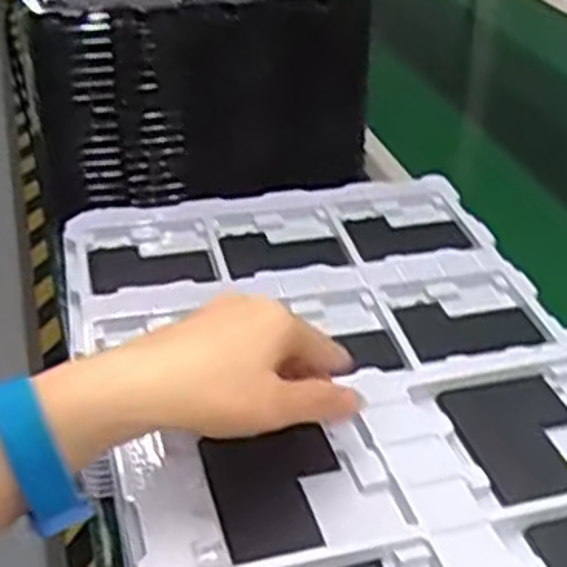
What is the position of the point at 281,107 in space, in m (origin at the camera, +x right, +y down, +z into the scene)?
(-0.001, -0.157, 0.859)

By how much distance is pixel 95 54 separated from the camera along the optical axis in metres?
0.789

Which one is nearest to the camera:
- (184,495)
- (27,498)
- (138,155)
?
(27,498)

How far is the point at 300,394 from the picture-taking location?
429 mm

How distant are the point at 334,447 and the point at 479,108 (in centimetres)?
136.1

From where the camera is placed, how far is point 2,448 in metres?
0.364

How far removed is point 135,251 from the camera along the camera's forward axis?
2.456 feet

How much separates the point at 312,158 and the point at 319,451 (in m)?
0.503

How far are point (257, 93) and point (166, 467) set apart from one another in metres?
0.466

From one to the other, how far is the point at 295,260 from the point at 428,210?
135mm

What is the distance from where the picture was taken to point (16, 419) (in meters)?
0.371

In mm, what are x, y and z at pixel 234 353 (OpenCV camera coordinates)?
(-21, 29, 400)

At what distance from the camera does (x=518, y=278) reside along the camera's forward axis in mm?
681

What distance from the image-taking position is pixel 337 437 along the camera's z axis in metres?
0.478

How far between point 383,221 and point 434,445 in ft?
1.136

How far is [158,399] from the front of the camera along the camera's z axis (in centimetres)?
38.2

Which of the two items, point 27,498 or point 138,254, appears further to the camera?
point 138,254

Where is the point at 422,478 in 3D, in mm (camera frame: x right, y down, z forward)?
(64, 90, 442)

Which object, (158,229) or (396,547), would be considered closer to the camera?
(396,547)

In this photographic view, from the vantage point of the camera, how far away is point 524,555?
1.347 ft

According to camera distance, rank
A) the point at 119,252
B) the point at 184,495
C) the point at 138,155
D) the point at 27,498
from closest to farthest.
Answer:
1. the point at 27,498
2. the point at 184,495
3. the point at 119,252
4. the point at 138,155

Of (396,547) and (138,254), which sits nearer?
(396,547)

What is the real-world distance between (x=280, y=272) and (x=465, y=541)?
308 millimetres
